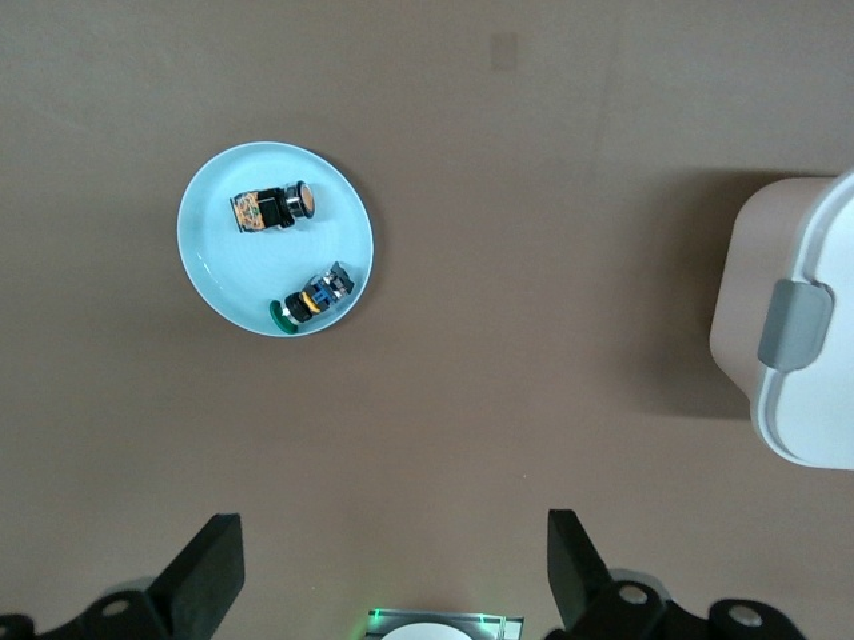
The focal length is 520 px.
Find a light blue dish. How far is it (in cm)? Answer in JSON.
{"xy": [238, 270], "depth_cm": 51.6}
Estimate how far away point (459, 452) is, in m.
0.577
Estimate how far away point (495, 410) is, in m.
0.559
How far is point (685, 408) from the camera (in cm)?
55.2
